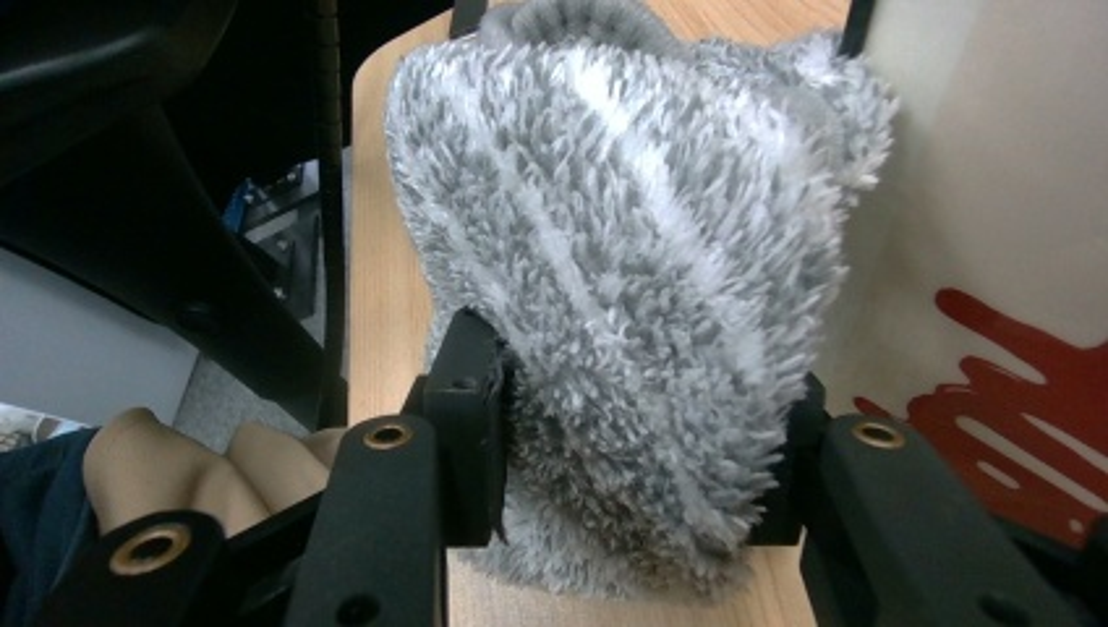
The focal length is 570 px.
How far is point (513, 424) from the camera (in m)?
0.088
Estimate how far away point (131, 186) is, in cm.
24.1
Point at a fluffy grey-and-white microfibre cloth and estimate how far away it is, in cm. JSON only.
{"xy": [633, 168], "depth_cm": 6.9}
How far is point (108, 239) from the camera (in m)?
0.256
